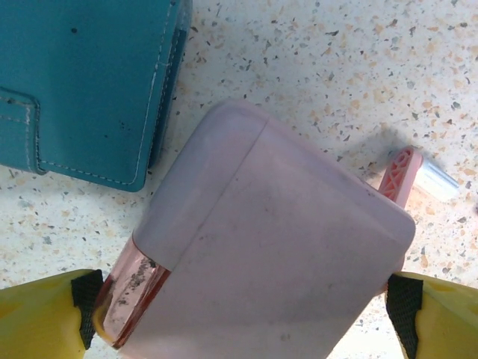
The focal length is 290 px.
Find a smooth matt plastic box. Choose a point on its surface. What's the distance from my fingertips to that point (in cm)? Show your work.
Where the fingertips would meet: pixel (242, 286), depth ≈ 9.3 cm
Smooth matt plastic box: pixel (268, 246), depth ≈ 7.7 cm
Ahead = object depth - fingertip depth = 7.7 - 9.3 = -1.6 cm
Right of the fingertips ≈ 0.7 cm
Down from the fingertips ≈ -1.6 cm
Total distance = √(ahead² + right² + down²) = √((-1.6)² + 0.7² + (-1.6)²) = 2.4 cm
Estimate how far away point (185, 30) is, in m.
0.114
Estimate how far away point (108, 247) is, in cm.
13.1
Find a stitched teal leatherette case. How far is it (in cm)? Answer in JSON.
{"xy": [82, 82], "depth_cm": 10.2}
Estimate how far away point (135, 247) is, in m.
0.078
